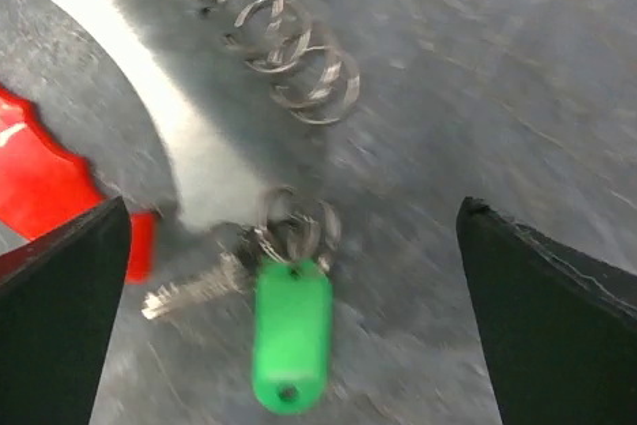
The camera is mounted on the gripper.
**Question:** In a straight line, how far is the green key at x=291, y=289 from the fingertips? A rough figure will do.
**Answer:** 4 centimeters.

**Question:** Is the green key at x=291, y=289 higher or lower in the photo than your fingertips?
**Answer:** Lower.

